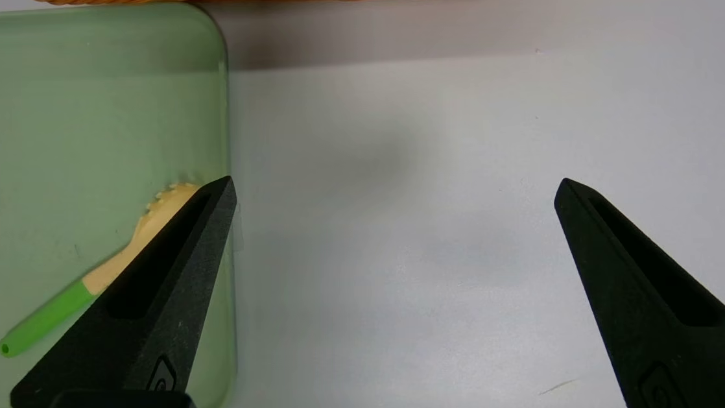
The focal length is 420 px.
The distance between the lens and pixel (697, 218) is 25.6 cm.
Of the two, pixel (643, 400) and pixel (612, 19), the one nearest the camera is pixel (643, 400).
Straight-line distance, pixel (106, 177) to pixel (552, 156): 28.8 cm.
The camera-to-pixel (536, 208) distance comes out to 26.2 cm.
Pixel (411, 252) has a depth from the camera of 26.5 cm.
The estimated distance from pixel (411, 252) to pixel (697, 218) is 17.5 cm.
